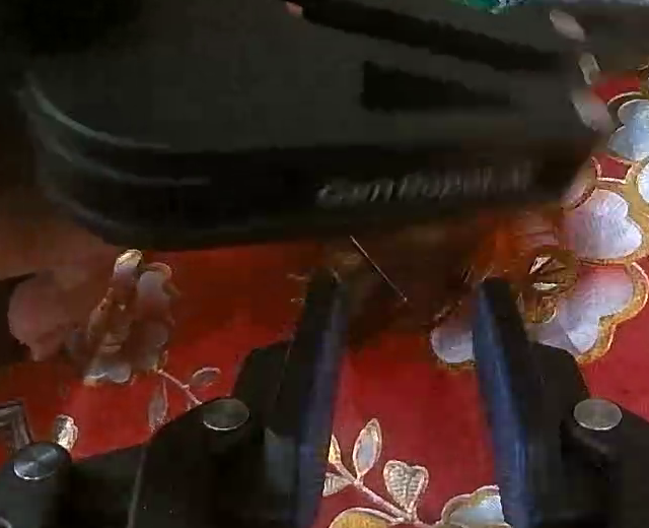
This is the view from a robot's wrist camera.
Input: If you stretched a string from pixel (x=361, y=51) straight to pixel (x=244, y=340), how long would it be?
Output: Roughly 9.1 cm.
Input: Camera distance of pixel (x=246, y=158)?
Output: Roughly 7.0 cm.
Input: Estimate, in the real 3D scene, the distance from pixel (x=392, y=196) to pixel (x=244, y=427).
Output: Roughly 3.8 cm.
Input: In this picture, how far from the camera is pixel (x=361, y=51)?
Output: Roughly 8.5 cm.
Input: Okay, pixel (x=392, y=196) versus pixel (x=244, y=340): which one's closer to the camera?
Output: Pixel (x=392, y=196).
Input: What distance is pixel (x=553, y=167) from the camera at?
Output: Roughly 9.3 cm.
